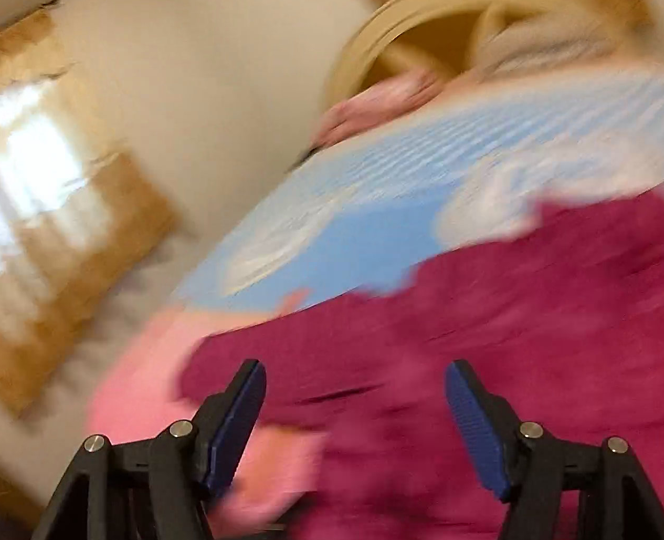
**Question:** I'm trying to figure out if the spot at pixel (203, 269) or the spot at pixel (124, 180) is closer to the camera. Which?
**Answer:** spot at pixel (203, 269)

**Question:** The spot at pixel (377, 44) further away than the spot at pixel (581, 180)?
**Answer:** yes

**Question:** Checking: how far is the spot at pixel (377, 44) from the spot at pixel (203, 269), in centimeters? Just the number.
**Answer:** 140

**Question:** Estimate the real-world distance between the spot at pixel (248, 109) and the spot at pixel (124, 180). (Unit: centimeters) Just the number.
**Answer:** 103

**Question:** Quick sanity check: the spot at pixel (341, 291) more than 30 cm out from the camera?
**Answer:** yes

